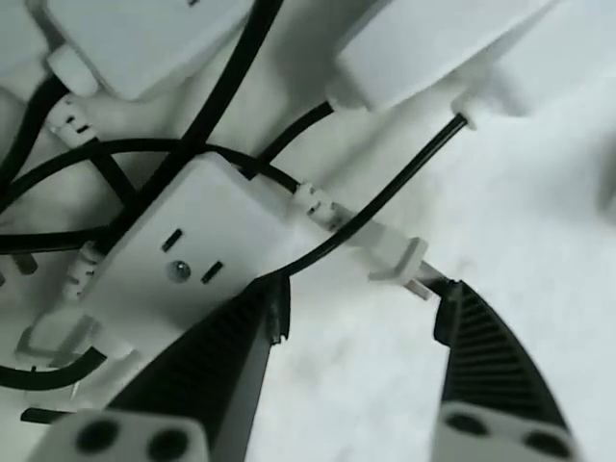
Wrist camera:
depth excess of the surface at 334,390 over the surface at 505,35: 0.06 m
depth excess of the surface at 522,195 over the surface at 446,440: 0.06 m
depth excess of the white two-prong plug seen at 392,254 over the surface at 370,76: 0.03 m
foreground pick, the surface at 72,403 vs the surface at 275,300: the surface at 275,300
